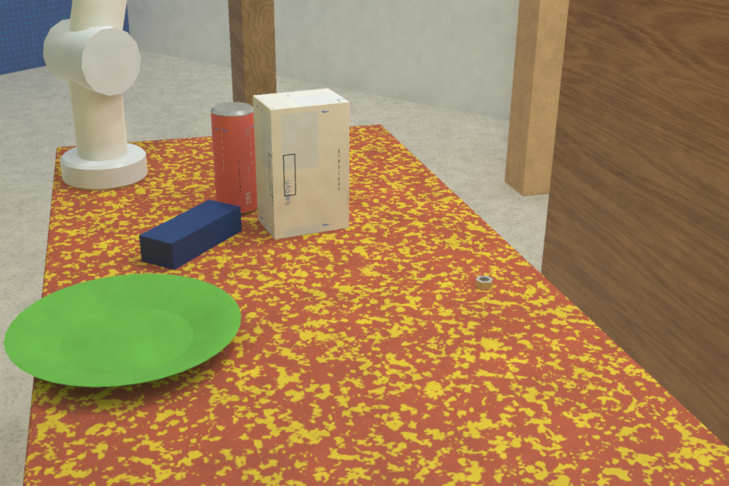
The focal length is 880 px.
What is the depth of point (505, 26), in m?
3.725
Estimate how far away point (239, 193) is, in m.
1.086
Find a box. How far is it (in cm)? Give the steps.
Pixel: (302, 162)
Endpoints: (300, 91), (306, 234)
Apparent size = sqrt((306 - 300)^2 + (234 - 91)^2) = 143 px
True size: about 16.8 cm
Distance from the camera = focal length * true size / apparent size = 880 * 16.8 / 143 = 103.4 cm
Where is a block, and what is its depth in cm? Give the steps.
Pixel: (190, 234)
Endpoints: (141, 260), (240, 210)
Apparent size = sqrt((240 - 141)^2 + (260 - 210)^2) = 111 px
True size: about 13.4 cm
Distance from the camera = focal length * true size / apparent size = 880 * 13.4 / 111 = 106.2 cm
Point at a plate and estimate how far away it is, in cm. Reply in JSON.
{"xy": [122, 329], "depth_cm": 82.7}
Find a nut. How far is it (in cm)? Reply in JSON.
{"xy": [484, 282], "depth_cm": 91.8}
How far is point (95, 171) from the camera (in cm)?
116.1
